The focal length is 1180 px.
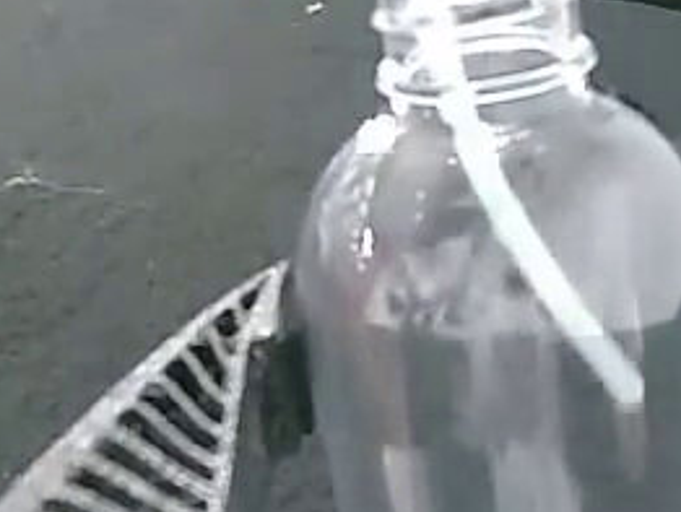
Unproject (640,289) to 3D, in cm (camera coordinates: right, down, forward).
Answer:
(2.9, 0.3, 11.2)

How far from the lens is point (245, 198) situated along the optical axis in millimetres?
424

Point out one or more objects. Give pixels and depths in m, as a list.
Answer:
- bottle (518, 391): 0.114 m

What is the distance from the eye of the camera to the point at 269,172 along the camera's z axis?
0.436 meters

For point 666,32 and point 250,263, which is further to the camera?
point 666,32

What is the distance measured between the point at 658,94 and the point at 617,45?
43 millimetres

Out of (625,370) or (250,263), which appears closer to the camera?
(625,370)

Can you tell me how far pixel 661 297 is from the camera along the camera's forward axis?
113mm

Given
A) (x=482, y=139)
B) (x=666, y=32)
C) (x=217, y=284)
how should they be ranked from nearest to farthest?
(x=482, y=139), (x=217, y=284), (x=666, y=32)

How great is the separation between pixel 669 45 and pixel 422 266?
386 millimetres

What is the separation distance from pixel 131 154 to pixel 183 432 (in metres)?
0.359

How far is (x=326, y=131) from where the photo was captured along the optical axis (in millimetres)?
454

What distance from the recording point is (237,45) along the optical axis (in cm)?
52.2

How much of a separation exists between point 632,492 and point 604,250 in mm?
25

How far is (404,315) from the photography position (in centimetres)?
11.6

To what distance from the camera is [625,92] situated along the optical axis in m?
0.446

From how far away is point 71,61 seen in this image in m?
0.532

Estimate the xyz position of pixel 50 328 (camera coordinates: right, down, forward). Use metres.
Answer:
(-0.089, 0.022, 0.381)
